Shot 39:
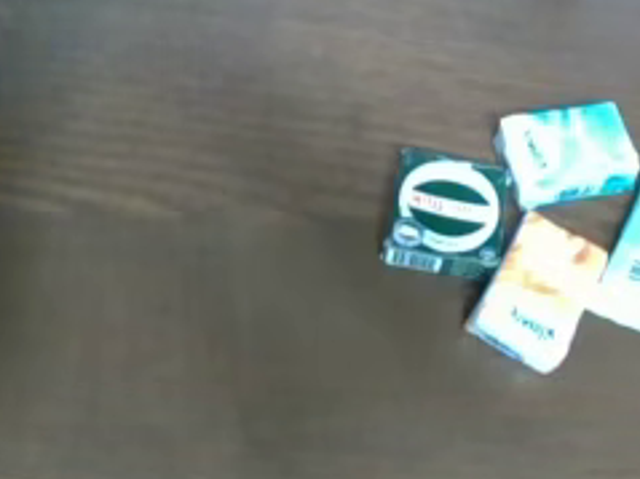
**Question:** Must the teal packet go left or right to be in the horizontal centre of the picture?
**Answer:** left

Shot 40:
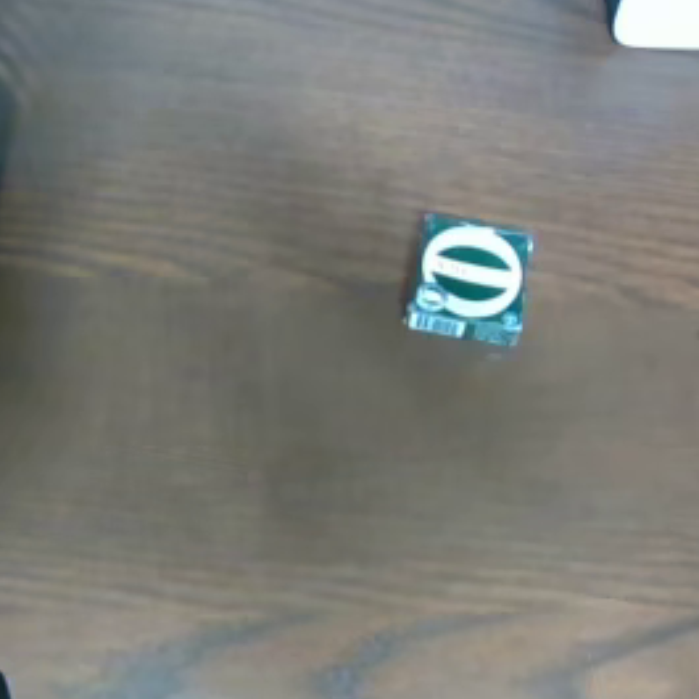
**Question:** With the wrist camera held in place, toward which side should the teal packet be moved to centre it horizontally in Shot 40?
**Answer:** left

